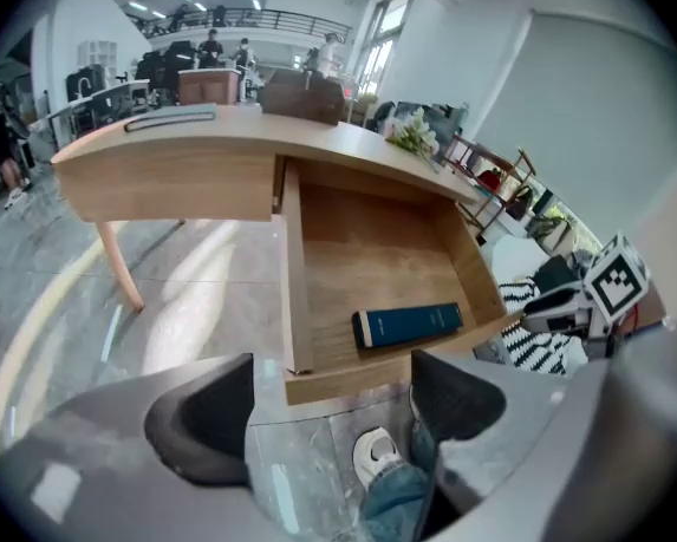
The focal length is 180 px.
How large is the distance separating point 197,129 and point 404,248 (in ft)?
1.139

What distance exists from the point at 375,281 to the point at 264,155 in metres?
0.220

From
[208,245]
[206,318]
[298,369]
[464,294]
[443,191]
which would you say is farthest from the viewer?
[208,245]

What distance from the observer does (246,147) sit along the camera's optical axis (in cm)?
14.9

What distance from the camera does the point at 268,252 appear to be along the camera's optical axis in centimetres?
62.1

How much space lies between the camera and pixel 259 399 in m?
0.341

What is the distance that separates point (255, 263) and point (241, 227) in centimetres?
20.8

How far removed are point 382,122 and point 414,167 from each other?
8.888ft

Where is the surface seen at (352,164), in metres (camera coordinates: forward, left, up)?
(0.193, -0.018, 0.127)

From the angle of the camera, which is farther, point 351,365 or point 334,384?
point 351,365

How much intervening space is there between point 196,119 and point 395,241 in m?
0.377

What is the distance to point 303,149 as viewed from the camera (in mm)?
167

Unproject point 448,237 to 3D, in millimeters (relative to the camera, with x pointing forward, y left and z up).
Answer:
(339, -231, 68)

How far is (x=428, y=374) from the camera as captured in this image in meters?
0.069

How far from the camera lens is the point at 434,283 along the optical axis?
11.25 inches

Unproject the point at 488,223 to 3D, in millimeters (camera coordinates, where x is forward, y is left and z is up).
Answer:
(1125, -1161, 352)

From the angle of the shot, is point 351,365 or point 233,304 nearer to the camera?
point 351,365

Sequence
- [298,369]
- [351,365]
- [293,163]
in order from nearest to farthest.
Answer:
[298,369] < [351,365] < [293,163]

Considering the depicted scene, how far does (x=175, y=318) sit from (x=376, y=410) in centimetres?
59.3

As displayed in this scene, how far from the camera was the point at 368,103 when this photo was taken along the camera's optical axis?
2.388 meters

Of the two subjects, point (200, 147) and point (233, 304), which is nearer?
point (200, 147)

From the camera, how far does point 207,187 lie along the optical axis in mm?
191

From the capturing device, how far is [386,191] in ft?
1.116
